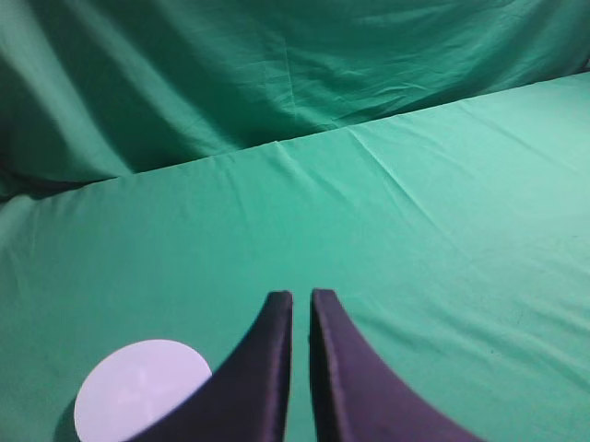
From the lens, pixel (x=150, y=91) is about 27 in away.
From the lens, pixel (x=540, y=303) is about 18 in away.
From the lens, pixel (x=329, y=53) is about 30 in away.
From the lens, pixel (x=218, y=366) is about 17 in away.
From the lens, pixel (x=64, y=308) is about 20 in away.
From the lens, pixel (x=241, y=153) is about 29 in away.
